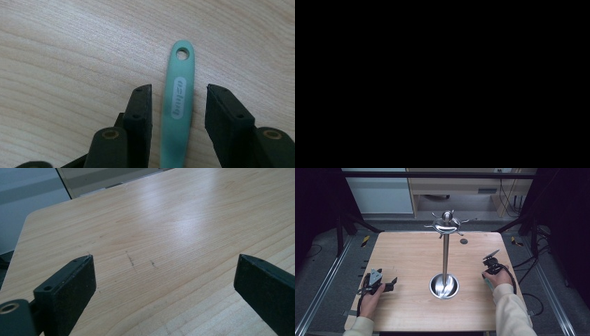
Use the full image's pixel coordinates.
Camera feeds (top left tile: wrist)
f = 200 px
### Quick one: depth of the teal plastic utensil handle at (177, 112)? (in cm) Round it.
~12 centimetres

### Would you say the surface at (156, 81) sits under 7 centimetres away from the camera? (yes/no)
no

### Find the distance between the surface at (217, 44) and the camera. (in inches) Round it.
~5 inches

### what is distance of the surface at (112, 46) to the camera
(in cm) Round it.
~13 centimetres

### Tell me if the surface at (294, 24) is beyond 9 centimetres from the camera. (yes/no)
yes

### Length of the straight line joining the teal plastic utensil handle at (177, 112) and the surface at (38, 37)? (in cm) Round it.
~10 centimetres

